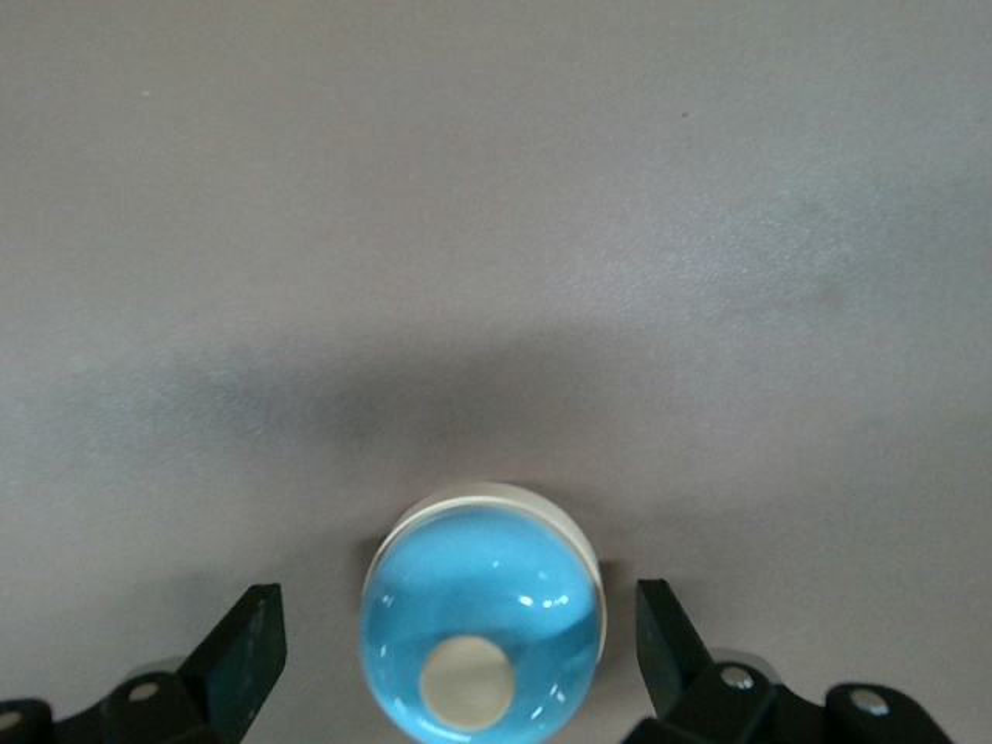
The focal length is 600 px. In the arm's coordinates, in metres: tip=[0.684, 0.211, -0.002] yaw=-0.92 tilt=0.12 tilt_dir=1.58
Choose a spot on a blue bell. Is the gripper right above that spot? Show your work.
Blue bell: at (484, 626)
Going straight down, the gripper lands at: (460, 592)
Error right in the picture ≈ 0.011 m
Error up in the picture ≈ 0.009 m (as if seen from straight overhead; perspective puts the point's pixel below the landing spot)
Picture right, in the arm's axes = (cos(yaw), sin(yaw)) = (cos(-0.92), sin(-0.92)) = (0.606, -0.796)
Picture up, in the arm's axes = (-sin(yaw), cos(yaw)) = (0.796, 0.606)
Move = error right * picture right + error up * picture up = 0.011 * (0.606, -0.796) + 0.009 * (0.796, 0.606) = (0.014, -0.003) m
New position = tip + move = (0.684, 0.211) + (0.014, -0.003) = (0.698, 0.208) m
Length of the move = sqrt(0.014^2 + (-0.003)^2) = 0.014 m
Lined up (within 0.02 m)? 0.014 < 0.02, so yes
